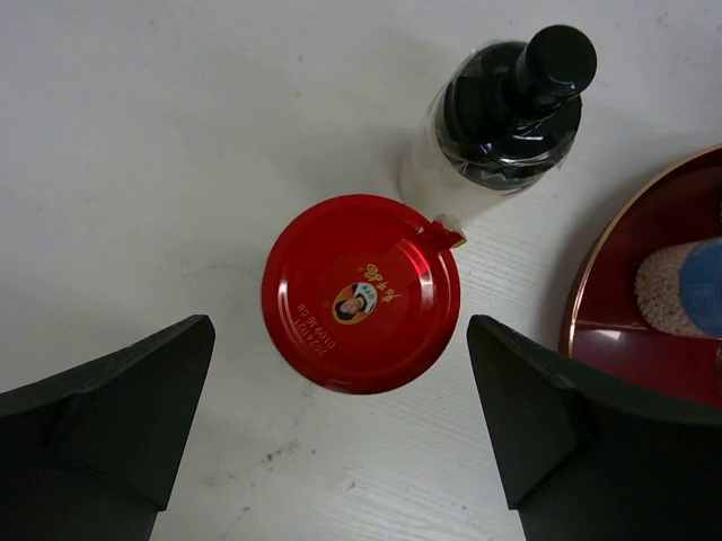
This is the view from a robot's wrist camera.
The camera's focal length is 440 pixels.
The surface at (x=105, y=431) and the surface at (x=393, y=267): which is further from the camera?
The surface at (x=393, y=267)
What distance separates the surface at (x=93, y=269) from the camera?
10.6 in
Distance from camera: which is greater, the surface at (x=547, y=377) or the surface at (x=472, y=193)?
The surface at (x=472, y=193)
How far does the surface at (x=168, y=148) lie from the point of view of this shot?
10.9 in
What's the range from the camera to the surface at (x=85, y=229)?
10.6 in
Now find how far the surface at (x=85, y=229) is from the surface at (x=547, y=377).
10.9 in
